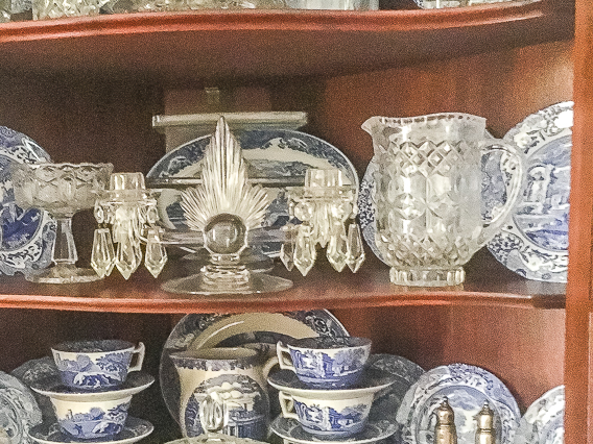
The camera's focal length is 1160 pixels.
Q1. Please tell me the depth of the spot at pixel (32, 347) as seen from the camera. Tell me briefly.
A1. The spot at pixel (32, 347) sits 1.72 m from the camera.

Q2. how far the etched glass pitcher at (435, 194) from the blue and white platter at (262, 167)
Use a full sentence.
A2. The straight-line distance between the etched glass pitcher at (435, 194) and the blue and white platter at (262, 167) is 0.31 m.

Q3. I want to know how far the blue and white platter at (262, 167) is from the camera. Use a full sentence.
A3. The blue and white platter at (262, 167) lies at roughly 1.64 m from the camera.

Q4. Find out if the etched glass pitcher at (435, 194) is farther than 0.74 m from the camera
A4. yep

Q5. Can you tell if the spot at pixel (336, 212) is more than 2.5 m away from the camera?
A5. nope

